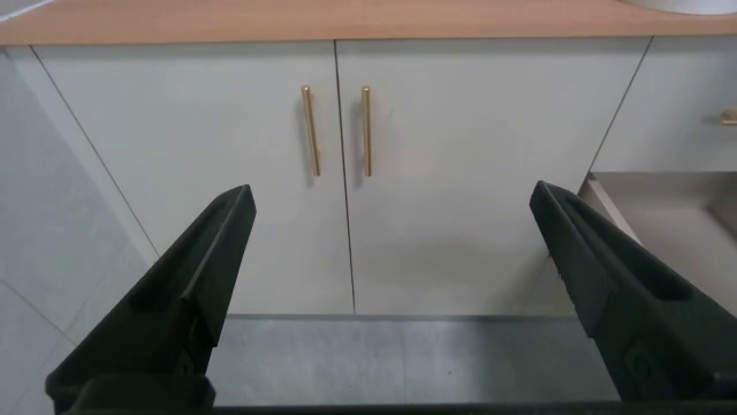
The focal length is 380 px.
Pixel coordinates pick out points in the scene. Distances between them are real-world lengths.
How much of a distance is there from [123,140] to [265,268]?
35.2cm

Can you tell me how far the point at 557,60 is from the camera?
476 millimetres

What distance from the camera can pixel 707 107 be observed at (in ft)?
1.715

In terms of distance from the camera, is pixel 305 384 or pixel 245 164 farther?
pixel 305 384

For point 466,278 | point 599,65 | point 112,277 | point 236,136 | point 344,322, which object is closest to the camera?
point 599,65

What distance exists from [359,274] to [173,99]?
0.477 m

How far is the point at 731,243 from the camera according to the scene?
0.707 metres

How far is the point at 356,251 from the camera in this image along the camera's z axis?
748 mm

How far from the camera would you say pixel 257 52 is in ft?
1.553

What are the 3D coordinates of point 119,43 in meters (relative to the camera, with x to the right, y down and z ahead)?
(-0.312, -0.215, 0.468)

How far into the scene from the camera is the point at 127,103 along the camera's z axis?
20.86 inches

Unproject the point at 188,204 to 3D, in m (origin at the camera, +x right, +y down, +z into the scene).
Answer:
(-0.317, -0.016, 0.663)

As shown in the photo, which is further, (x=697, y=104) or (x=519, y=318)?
(x=519, y=318)

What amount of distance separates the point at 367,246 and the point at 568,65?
44.3cm

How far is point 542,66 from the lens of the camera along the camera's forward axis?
1.576 feet

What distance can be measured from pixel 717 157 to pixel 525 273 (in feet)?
1.215

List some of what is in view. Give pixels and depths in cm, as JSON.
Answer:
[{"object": "cabinet doors", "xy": [461, 183], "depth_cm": 62.0}]

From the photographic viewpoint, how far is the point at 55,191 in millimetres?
569
